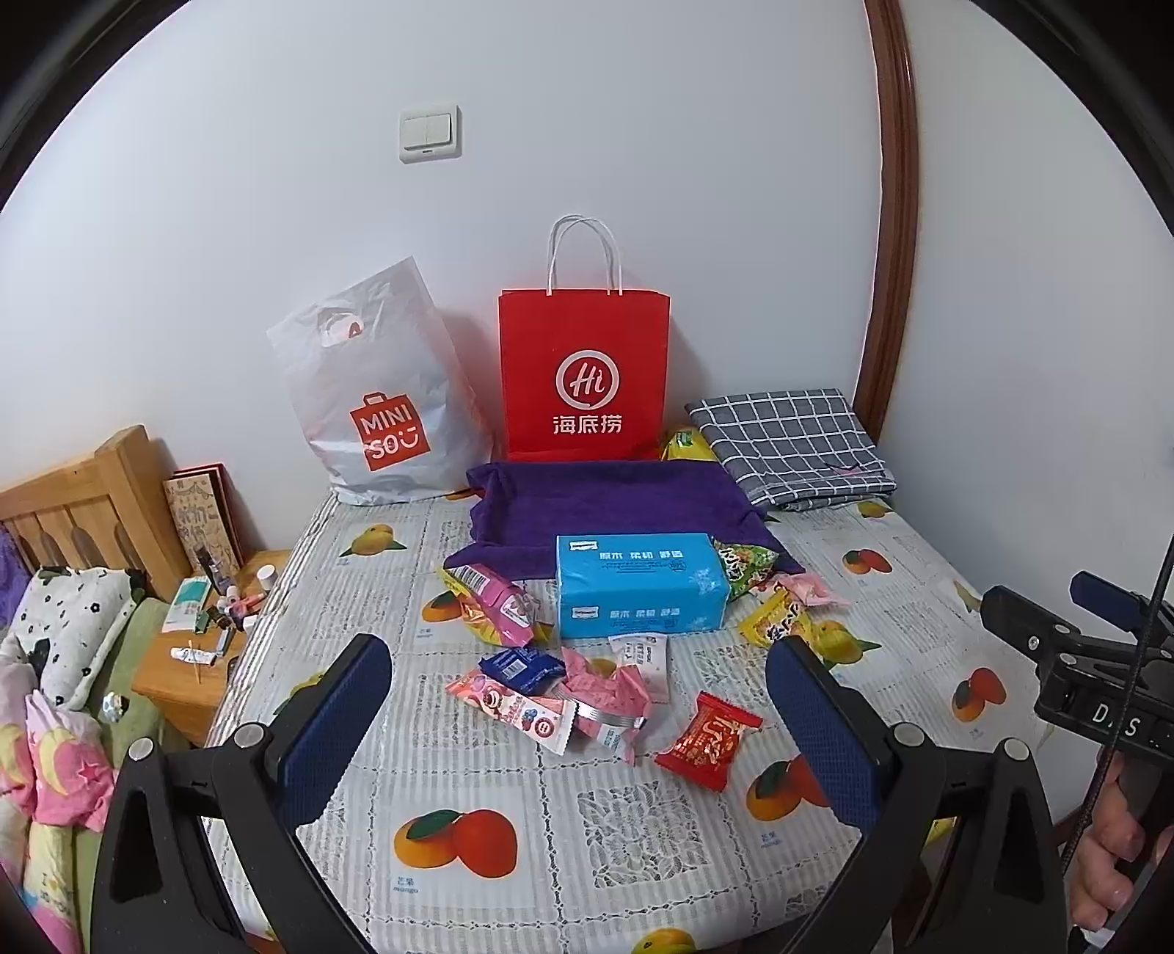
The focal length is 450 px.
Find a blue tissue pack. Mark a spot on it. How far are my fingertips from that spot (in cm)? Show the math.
Where the fingertips would meet: pixel (576, 627), depth ≈ 13.1 cm
Blue tissue pack: pixel (617, 581), depth ≈ 38.5 cm
Ahead = object depth - fingertip depth = 38.5 - 13.1 = 25.4 cm
Right of the fingertips ≈ 3.4 cm
Down from the fingertips ≈ 2.7 cm
Total distance = √(ahead² + right² + down²) = √(25.4² + 3.4² + 2.7²) = 25.8 cm
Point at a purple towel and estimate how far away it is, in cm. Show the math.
Location: (532, 505)
Opposite edges: (472, 521), (761, 518)
Span in pixels = √((761 - 472)² + (521 - 518)²) = 289 px
Real span ≈ 34.5 cm
Distance from the camera = focal length · real span / span in pixels = 450 · 34.5 / 289 = 53.7 cm
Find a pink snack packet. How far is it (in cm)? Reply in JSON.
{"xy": [548, 720], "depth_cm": 28.7}
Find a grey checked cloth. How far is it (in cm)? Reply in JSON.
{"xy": [792, 448], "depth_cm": 66.9}
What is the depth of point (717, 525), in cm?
55.8
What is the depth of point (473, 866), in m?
0.216
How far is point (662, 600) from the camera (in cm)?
38.5
